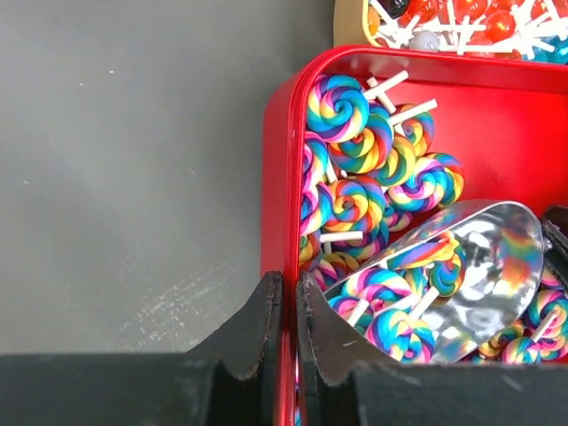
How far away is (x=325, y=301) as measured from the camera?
11.2cm

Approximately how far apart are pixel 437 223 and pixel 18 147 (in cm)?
19.8

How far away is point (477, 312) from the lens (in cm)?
17.9

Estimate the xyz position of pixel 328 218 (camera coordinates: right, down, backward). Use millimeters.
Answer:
(19, 3, -179)

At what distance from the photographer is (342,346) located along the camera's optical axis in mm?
82

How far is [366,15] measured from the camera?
16.5 cm

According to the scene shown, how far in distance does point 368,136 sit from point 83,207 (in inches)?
5.58

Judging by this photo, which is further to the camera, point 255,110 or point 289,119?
point 255,110

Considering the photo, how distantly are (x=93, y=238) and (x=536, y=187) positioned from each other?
0.751 ft

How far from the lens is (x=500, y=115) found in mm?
210

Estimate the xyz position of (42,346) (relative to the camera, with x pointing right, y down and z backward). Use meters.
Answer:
(-0.126, 0.070, -0.215)

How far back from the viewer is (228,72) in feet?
0.681

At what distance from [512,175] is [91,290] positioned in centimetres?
22.4

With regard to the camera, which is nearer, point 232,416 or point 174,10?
point 232,416

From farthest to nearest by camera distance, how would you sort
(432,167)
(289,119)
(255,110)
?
(255,110) > (432,167) > (289,119)

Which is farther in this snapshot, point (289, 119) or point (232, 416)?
point (289, 119)

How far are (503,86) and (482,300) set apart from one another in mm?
103

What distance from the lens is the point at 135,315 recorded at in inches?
8.59

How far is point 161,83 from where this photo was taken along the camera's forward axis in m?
0.205

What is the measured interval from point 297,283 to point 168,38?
5.59 inches

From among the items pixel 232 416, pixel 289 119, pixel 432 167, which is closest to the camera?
pixel 232 416

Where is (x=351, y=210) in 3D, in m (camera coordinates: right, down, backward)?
(0.029, -0.001, -0.180)

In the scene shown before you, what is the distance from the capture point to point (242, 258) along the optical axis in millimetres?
220
